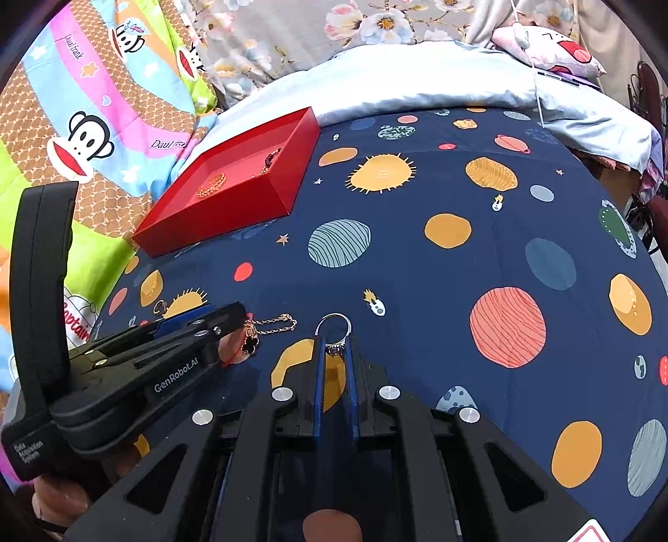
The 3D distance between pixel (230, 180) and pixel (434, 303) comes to 14.6 in.
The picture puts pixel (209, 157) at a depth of 16.6 in.
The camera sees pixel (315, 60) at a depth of 33.0 in.
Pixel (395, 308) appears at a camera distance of 5.8 in.
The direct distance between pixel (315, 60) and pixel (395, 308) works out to 48.1 in.
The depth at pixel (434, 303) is 5.5 in.
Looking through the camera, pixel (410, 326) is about 5.4 in away.
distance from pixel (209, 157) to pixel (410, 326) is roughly 19.1 in
